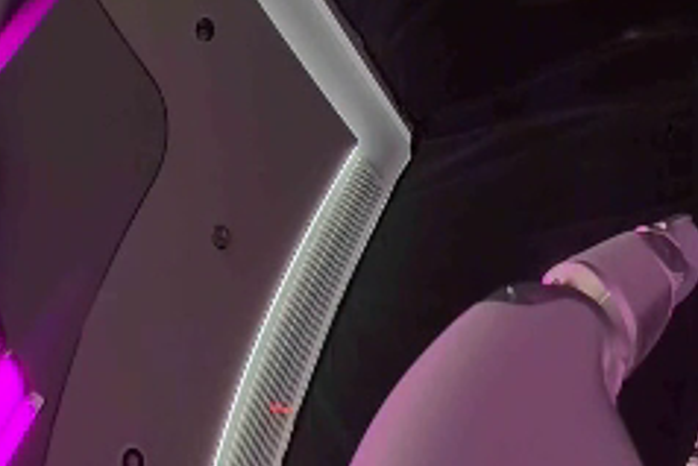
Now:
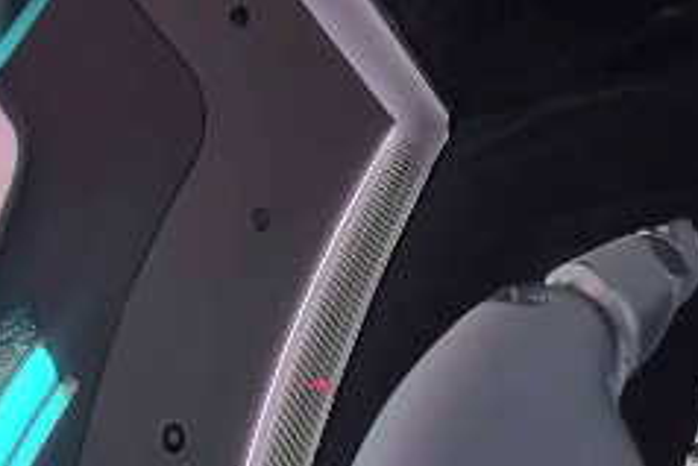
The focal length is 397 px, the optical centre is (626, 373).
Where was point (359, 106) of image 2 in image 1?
[321, 124]
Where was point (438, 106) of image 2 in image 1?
[400, 125]
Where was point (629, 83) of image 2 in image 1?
[589, 104]
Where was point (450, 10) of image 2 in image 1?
[414, 29]
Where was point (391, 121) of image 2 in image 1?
[353, 140]
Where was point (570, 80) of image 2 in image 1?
[532, 101]
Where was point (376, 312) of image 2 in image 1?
[338, 333]
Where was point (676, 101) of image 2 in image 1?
[635, 122]
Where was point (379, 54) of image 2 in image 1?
[343, 72]
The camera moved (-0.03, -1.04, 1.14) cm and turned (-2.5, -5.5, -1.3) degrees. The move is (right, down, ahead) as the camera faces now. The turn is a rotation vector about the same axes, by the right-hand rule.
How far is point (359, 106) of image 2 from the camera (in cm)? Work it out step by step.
Match in image 1: (321, 124)
Lens distortion: too large to triangulate
Depth ≈ 134.8 cm
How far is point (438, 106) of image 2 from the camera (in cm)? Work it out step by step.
Match in image 1: (400, 125)
Lens distortion: too large to triangulate
Depth ≈ 164.9 cm
